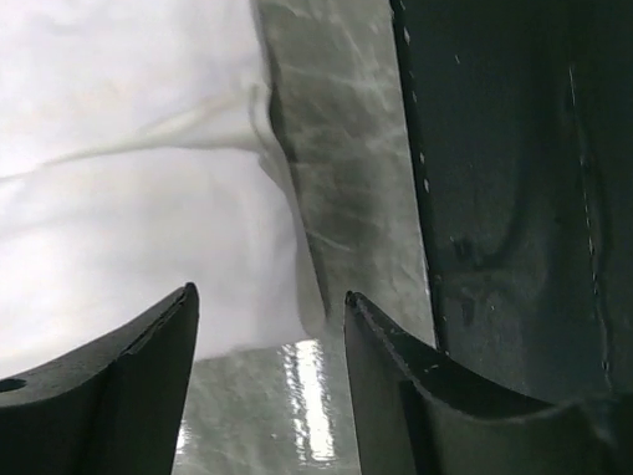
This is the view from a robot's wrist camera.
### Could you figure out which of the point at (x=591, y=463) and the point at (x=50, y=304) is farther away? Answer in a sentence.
Of the point at (x=591, y=463) and the point at (x=50, y=304), the one farther from the camera is the point at (x=50, y=304).

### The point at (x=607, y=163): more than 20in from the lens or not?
No.

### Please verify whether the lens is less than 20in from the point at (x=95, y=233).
Yes.

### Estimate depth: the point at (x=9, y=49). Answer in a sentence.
The distance between the lens and the point at (x=9, y=49) is 9.4in.

